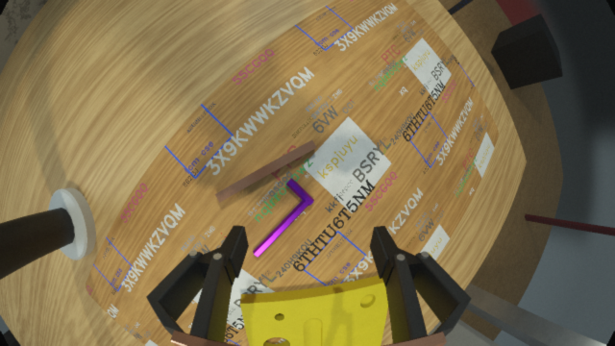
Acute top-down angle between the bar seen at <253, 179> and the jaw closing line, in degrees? About 29 deg
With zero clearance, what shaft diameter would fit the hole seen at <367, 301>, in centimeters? About 2.0cm
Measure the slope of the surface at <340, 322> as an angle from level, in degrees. About 0 deg
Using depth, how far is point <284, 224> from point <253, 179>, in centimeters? About 5.3cm
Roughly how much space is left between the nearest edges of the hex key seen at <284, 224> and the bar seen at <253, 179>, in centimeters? About 1.4cm
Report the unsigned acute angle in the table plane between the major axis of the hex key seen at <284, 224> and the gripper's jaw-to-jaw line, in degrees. About 46 deg
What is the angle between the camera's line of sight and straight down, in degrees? About 12 deg
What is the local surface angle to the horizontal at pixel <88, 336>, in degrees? About 0 deg
